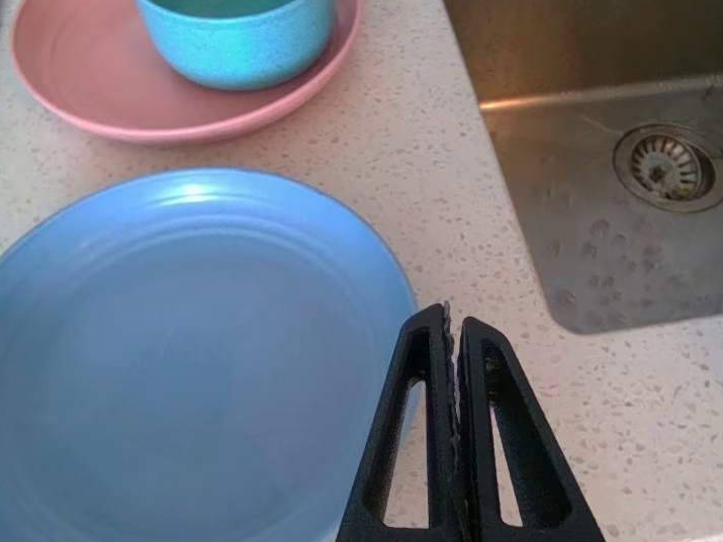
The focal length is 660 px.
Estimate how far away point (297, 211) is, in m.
0.318
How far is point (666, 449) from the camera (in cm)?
28.4
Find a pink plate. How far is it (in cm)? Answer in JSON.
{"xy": [95, 71], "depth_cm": 39.2}
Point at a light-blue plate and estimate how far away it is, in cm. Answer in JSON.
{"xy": [163, 362], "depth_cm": 30.1}
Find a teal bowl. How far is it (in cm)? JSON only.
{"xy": [240, 35], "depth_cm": 33.9}
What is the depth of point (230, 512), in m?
0.269
